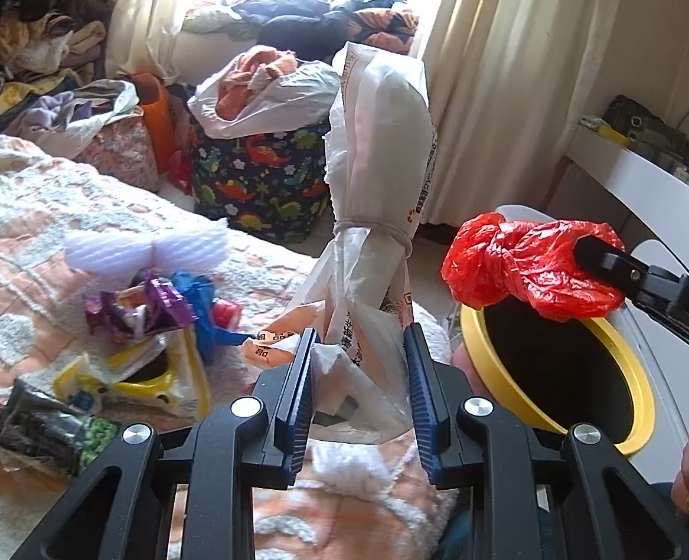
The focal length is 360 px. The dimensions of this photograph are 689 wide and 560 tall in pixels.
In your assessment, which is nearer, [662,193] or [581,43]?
[662,193]

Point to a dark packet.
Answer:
(48, 430)

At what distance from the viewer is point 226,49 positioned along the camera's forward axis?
4.142ft

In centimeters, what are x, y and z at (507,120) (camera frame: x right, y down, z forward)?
(57.3, -55.7, 109.9)

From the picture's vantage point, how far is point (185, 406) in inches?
7.74

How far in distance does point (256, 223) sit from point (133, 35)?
41.09 inches

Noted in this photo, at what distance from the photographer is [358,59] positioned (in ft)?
0.426

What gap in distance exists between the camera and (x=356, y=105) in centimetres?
13.4

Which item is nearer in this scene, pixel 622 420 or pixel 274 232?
pixel 622 420

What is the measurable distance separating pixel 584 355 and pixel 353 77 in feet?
1.475

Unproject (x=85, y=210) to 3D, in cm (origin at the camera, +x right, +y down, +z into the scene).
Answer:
(-28.0, -6.9, 31.3)

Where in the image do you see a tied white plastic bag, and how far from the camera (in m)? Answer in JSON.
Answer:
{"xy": [379, 161], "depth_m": 0.135}

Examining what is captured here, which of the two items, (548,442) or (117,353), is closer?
(548,442)

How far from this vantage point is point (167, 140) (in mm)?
1318

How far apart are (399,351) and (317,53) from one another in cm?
134.9

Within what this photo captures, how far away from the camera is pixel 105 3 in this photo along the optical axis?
3.310 feet

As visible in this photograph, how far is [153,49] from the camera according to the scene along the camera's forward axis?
1.153m

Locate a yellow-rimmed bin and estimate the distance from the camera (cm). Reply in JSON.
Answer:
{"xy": [630, 380], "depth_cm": 32.4}

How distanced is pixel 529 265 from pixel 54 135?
4.047ft

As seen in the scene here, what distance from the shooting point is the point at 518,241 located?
19.9 cm
